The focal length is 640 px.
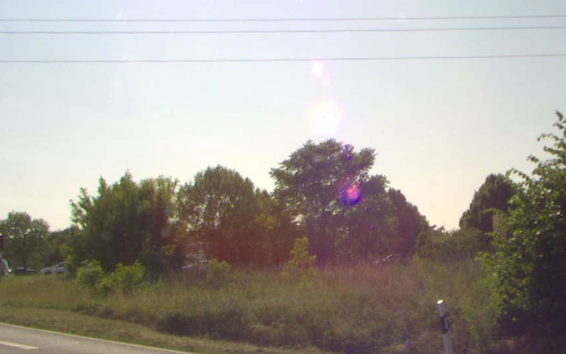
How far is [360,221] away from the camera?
4641cm

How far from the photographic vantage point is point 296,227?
160 feet

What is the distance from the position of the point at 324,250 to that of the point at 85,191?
674 inches

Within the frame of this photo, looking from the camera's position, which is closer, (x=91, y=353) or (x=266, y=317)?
(x=91, y=353)

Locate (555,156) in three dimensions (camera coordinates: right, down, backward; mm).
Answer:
(4768, -387, -10813)

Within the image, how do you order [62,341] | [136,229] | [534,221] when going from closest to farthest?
[534,221], [62,341], [136,229]

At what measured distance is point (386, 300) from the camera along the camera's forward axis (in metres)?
13.8

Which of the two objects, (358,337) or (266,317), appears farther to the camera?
(266,317)

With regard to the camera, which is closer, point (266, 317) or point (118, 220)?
point (266, 317)

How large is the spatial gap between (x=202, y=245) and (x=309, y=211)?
1003 cm

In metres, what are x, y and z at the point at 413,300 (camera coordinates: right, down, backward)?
(2.77, 2.49, -13.22)

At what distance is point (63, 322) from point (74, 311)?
2.99m

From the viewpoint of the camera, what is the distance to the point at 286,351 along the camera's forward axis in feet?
38.0

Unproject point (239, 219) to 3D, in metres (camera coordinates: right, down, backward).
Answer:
(-3.10, 3.04, -48.77)

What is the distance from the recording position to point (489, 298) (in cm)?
1111

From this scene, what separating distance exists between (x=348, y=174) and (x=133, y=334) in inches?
1306

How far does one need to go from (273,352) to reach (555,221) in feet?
16.8

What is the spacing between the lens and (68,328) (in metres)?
15.3

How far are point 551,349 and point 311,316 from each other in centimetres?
517

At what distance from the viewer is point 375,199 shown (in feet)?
162

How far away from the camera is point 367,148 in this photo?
47710 mm

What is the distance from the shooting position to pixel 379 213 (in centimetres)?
4827

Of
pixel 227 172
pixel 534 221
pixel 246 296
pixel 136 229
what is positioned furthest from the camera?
pixel 227 172
